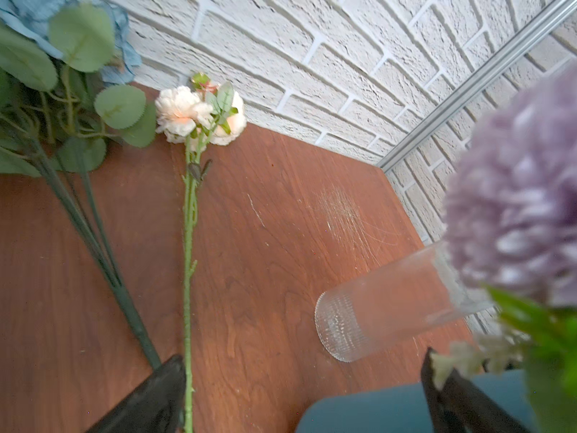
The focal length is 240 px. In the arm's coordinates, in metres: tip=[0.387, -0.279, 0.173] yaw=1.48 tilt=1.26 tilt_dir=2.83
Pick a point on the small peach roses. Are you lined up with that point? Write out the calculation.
Small peach roses: at (189, 112)
Spot straight below the gripper: (189, 413)
Error right in the image ≈ -0.094 m
Error up in the image ≈ 0.266 m
Image right, in the arm's axes = (cos(yaw), sin(yaw)) = (cos(1.48), sin(1.48)) = (0.091, 0.996)
Image up, in the arm's axes = (-sin(yaw), cos(yaw)) = (-0.996, 0.091)
Move = error right · image right + error up · image up = -0.094 · (0.091, 0.996) + 0.266 · (-0.996, 0.091) = (-0.273, -0.069) m
Goal = tip + move = (0.387, -0.279) + (-0.273, -0.069) = (0.114, -0.348) m
Length of the move = √((-0.273)² + (-0.069)²) = 0.282 m
Lined up (within 0.02 m)? 0.282 ≥ 0.02, so no
